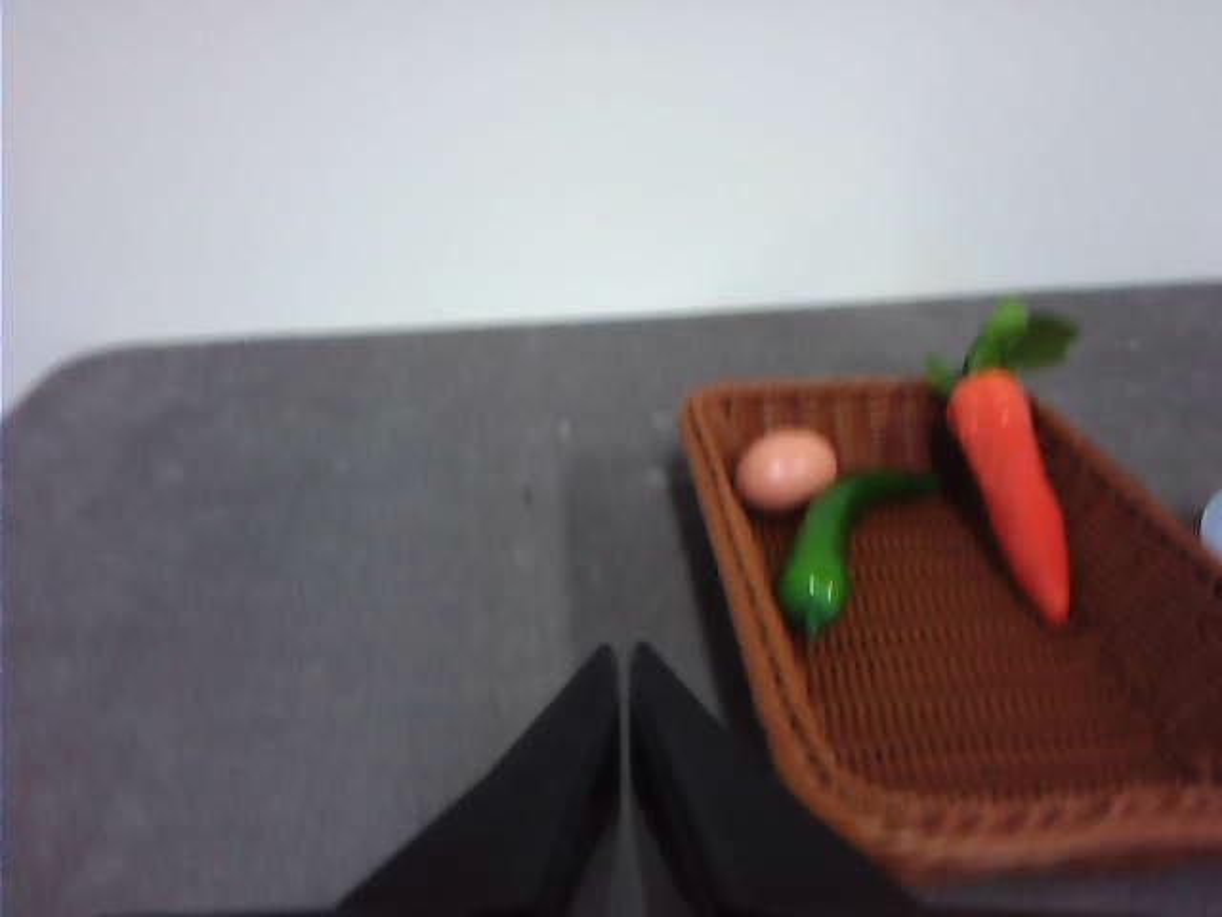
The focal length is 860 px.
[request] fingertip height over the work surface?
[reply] 18.7 centimetres.
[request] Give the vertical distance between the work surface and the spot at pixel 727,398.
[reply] 6.0 centimetres.
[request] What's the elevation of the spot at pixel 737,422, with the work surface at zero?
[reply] 4.8 centimetres.
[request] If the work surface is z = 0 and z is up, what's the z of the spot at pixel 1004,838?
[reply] 6.8 centimetres.
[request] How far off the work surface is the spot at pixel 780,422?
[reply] 4.5 centimetres.
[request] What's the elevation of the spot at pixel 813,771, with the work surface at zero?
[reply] 6.7 centimetres.
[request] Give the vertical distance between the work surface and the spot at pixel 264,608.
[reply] 0.0 centimetres.
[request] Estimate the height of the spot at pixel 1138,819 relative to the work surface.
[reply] 6.9 centimetres.
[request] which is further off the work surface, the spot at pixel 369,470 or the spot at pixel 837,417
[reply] The spot at pixel 837,417.
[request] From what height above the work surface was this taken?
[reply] 27.4 centimetres.
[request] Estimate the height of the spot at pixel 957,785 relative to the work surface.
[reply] 1.5 centimetres.
